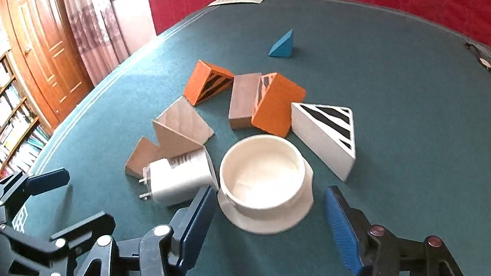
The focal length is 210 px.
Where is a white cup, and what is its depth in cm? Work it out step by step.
Location: (264, 175)
Opposite edges: (265, 134), (265, 234)
Span in pixels = 234 - 134 = 100 px
Physical span: about 6.1 cm
Depth = focal length * physical span / span in pixels = 210 * 6.1 / 100 = 12.8 cm
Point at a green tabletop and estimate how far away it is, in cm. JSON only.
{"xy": [422, 106], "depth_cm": 17.1}
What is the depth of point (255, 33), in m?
0.300
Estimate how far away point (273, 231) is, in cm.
11.5
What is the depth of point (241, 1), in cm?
43.3
